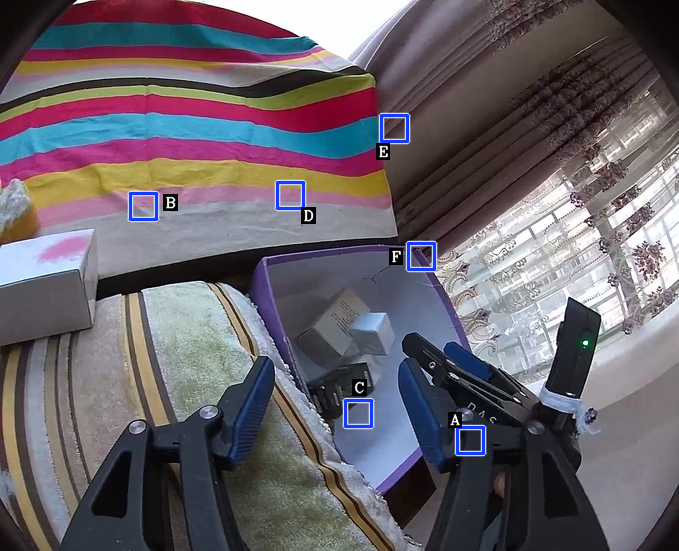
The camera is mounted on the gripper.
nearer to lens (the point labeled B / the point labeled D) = The point labeled B
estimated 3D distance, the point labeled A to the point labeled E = 77.7 centimeters
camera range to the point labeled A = 6.1 centimeters
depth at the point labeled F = 41.7 centimeters
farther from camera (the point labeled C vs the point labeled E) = The point labeled E
